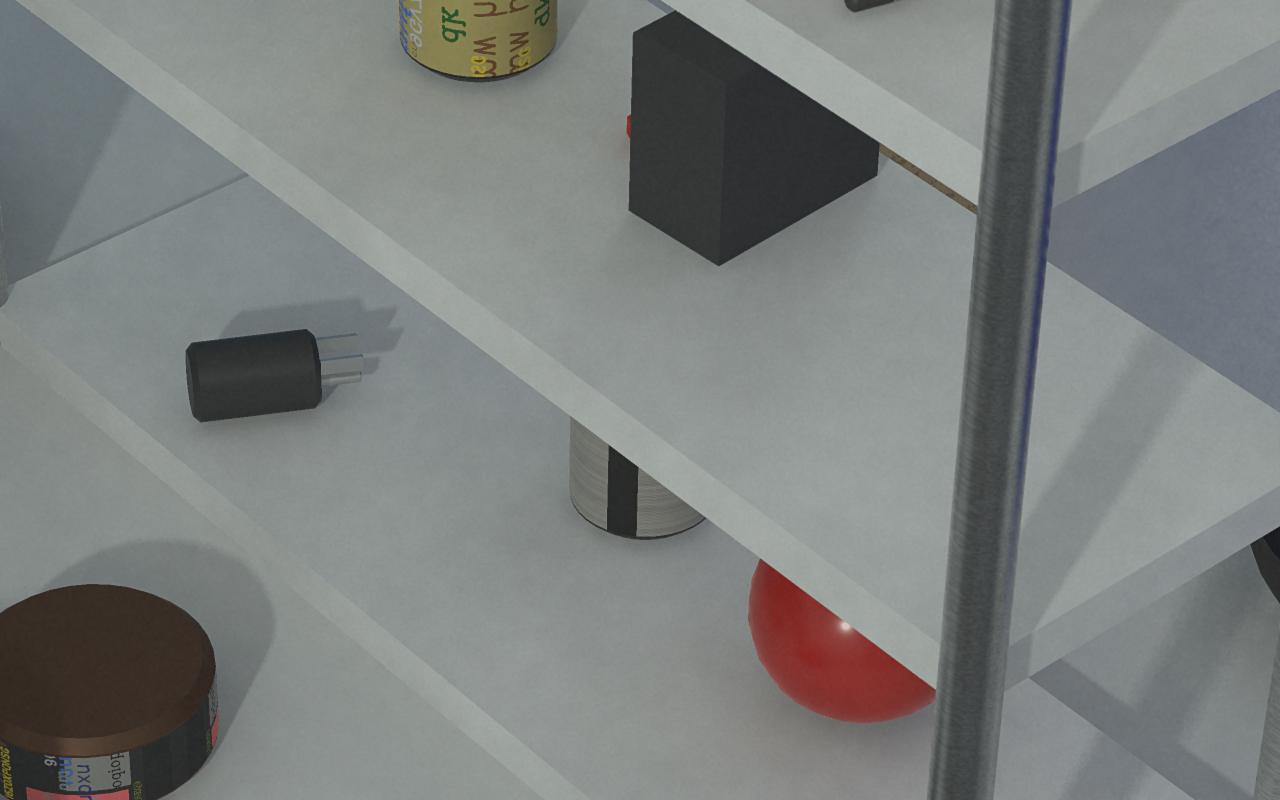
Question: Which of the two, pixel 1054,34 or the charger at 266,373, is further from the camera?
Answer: The charger at 266,373 lies farther out.

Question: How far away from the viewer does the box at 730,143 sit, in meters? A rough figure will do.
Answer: Somewhere near 1.3 m.

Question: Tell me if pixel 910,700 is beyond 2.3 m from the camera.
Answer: No

